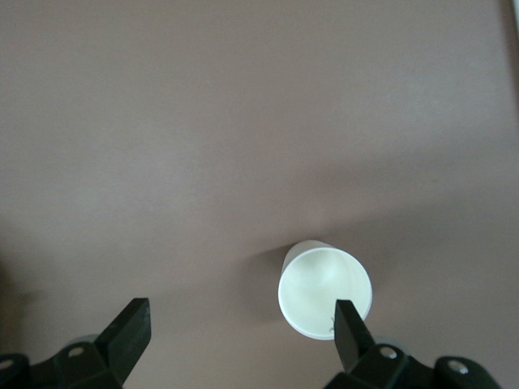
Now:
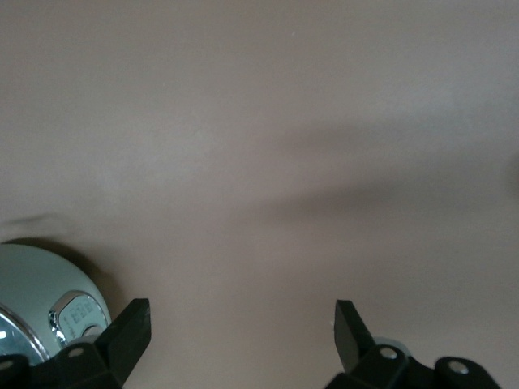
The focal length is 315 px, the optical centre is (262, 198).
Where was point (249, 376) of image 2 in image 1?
[178, 374]
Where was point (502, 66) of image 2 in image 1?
out of view
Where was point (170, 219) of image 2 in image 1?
[56, 169]
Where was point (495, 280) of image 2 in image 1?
[490, 216]
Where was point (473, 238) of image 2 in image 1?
[453, 160]
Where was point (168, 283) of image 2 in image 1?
[61, 254]
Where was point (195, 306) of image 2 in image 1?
[98, 283]
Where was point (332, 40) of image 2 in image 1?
out of view
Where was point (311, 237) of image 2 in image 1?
[238, 176]
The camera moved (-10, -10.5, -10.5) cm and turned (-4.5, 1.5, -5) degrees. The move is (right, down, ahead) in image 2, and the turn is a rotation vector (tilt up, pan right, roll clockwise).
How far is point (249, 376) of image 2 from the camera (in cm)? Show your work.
In image 1: (178, 374)
Lens distortion: small
With the camera's turn undone = (178, 374) rotated by (4.5, -1.5, 5) degrees = (159, 336)
Shift in x = 159 - 249 = -90 px
Pixels from centre = 159 - 262 = -103 px
Depth = (focal length × move right - pixels from centre × move ahead) / shift = (315 × (-10) - (-103) × (-10.5)) / (-90) = (-3150 - 1081.5) / (-90) = -4231.5 / (-90) = 47.0 cm
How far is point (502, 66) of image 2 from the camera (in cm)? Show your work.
In image 1: out of view, so can't triangulate
Depth ≈ 40.5 cm
